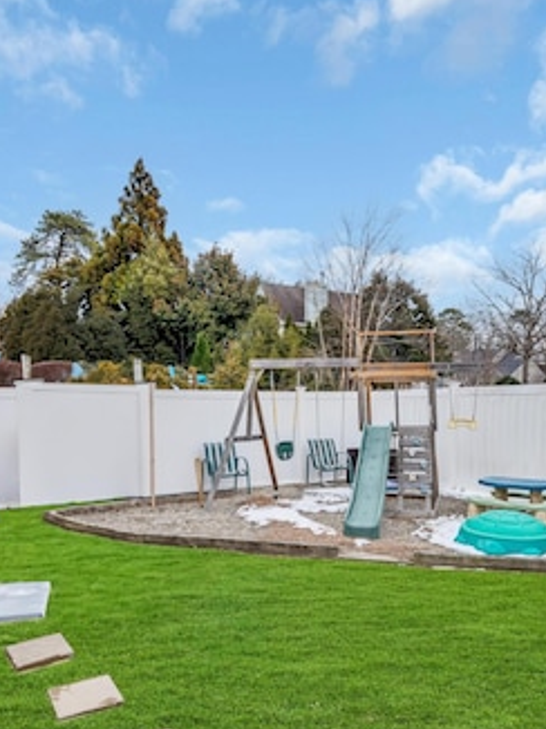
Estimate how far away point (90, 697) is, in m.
2.93
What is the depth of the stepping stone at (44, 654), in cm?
347.7
